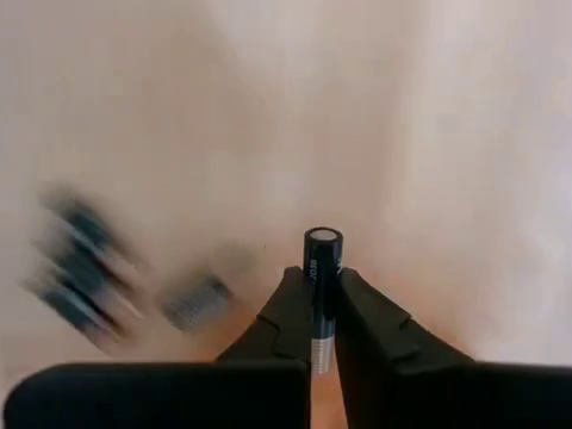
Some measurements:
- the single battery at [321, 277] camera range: 9.6 cm
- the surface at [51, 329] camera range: 18.1 cm
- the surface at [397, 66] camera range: 16.9 cm
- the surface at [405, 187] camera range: 19.4 cm
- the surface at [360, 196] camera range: 19.0 cm
